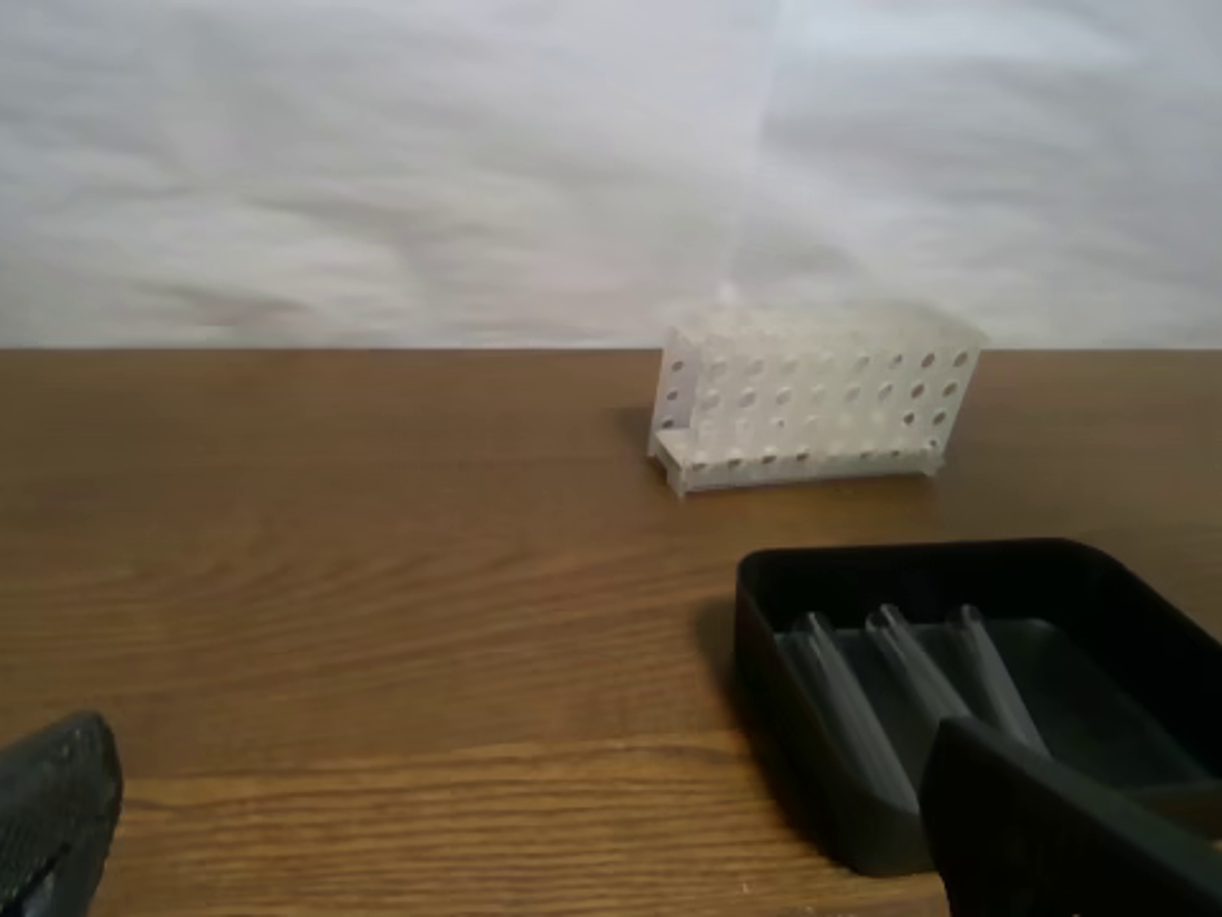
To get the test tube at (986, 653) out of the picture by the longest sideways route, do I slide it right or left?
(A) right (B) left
B
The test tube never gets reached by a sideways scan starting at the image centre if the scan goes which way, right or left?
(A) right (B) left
B
